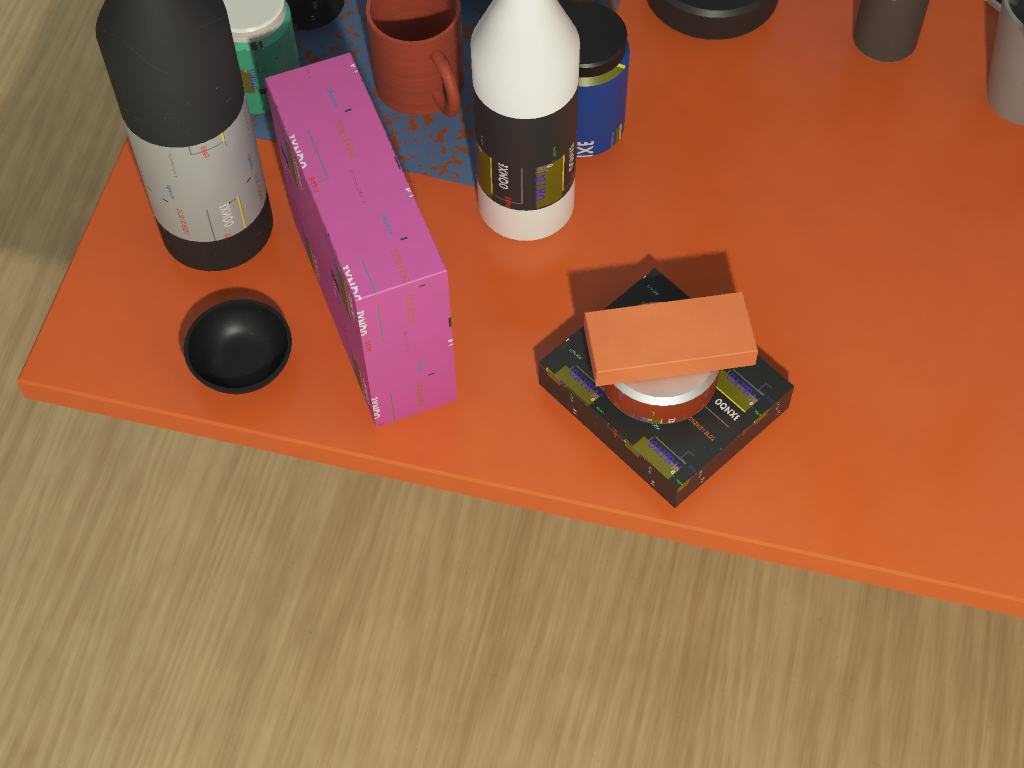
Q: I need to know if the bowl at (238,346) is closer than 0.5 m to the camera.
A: no
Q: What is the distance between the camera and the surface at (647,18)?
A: around 1.45 m
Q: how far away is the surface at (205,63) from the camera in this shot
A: around 1.13 m
